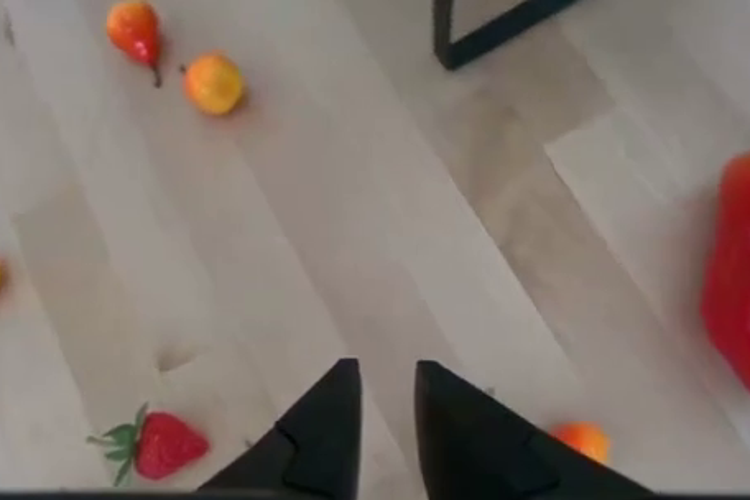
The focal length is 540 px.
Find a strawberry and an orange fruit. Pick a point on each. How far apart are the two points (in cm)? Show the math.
Strawberry: pixel (155, 444), depth ≈ 25.1 cm
Orange fruit: pixel (214, 81), depth ≈ 28.8 cm
Gap across the image ≈ 18.7 cm
Depth gap = 28.8 − 25.1 = 3.7 cm
Straight-line distance = √(gap across the image² + depth gap²) = √(18.7² + 3.7²) = 19.1 cm
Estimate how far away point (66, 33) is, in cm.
33.9
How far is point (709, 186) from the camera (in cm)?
26.7
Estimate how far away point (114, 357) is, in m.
0.292
